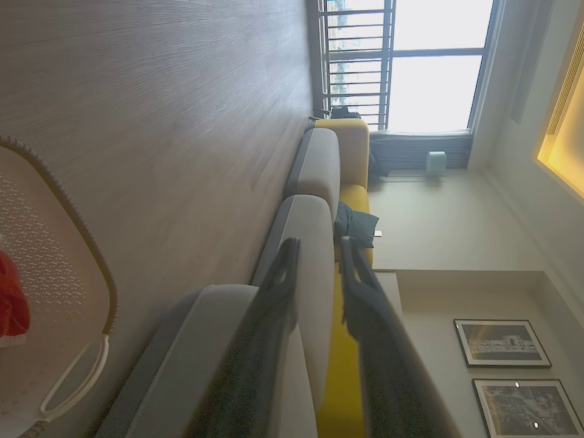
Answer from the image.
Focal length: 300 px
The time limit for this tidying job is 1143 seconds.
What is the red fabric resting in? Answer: A light-colored laundry basket
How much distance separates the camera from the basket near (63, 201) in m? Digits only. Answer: 0.38
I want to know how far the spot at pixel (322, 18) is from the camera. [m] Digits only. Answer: 3.21
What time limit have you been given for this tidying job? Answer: 1143 seconds
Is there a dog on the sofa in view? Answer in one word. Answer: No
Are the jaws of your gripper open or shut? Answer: Open
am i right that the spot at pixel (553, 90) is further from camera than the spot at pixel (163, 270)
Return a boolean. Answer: True
